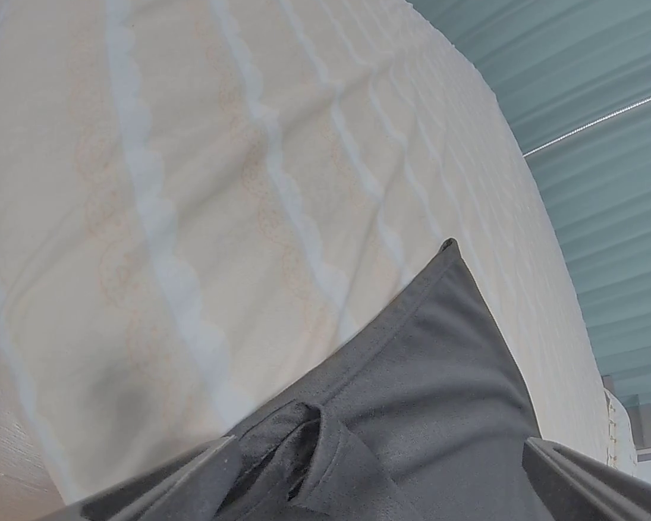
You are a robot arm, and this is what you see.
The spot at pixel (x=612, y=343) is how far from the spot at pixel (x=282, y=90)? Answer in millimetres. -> 1992 mm
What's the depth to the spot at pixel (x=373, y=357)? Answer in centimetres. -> 16.5 cm
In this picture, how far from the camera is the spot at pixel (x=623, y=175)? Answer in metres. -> 1.022 m
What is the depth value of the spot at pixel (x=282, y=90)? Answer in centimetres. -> 19.8 cm
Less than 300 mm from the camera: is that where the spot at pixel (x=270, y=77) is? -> yes
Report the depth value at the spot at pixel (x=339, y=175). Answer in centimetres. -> 20.9 cm
